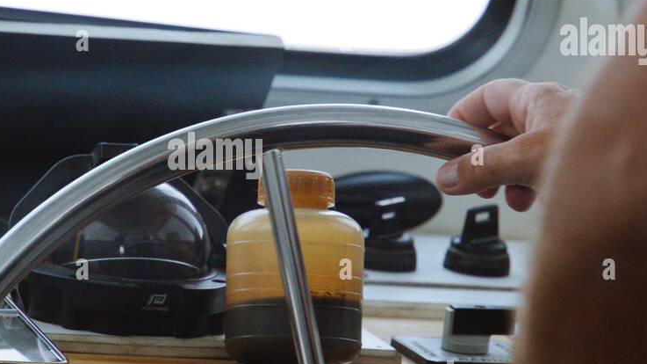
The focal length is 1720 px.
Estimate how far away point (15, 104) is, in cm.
129.9
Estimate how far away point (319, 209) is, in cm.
109.3
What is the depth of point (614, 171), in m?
0.653
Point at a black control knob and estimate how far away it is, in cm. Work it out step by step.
Location: (478, 246)
Opposite edges: (473, 274), (487, 206)
Size in pixels = sqrt((487 - 473)^2 + (274 - 206)^2) = 69 px
Actual size: about 5.9 cm
Depth = focal length * actual size / size in pixels = 1720 * 5.9 / 69 = 147.1 cm
